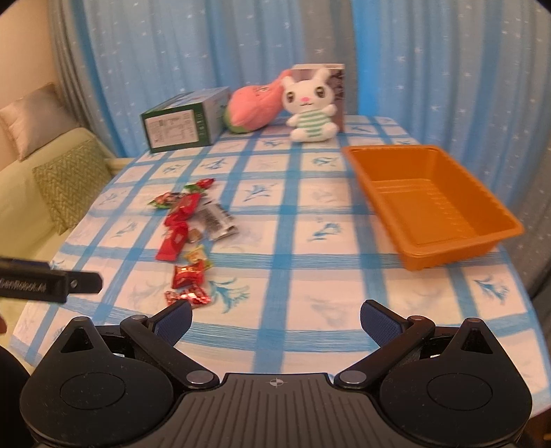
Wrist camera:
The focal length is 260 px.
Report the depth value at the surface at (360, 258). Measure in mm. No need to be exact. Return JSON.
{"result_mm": 331}
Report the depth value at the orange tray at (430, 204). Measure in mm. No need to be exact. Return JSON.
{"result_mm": 403}
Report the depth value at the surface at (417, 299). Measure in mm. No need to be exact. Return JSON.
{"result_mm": 268}
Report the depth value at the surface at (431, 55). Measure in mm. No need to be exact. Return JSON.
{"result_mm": 589}
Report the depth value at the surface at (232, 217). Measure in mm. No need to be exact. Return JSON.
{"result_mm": 426}
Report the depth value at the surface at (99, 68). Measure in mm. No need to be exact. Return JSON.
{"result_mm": 993}
